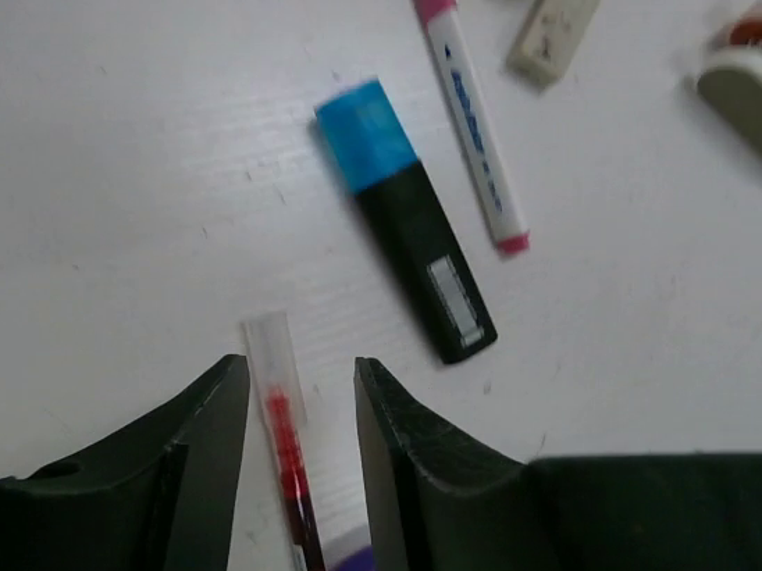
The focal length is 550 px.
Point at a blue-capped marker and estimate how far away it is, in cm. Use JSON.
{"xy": [390, 182], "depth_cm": 18.8}
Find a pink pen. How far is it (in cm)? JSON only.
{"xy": [491, 192], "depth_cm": 20.5}
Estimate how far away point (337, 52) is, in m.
0.199
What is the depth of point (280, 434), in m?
0.196
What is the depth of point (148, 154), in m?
0.186
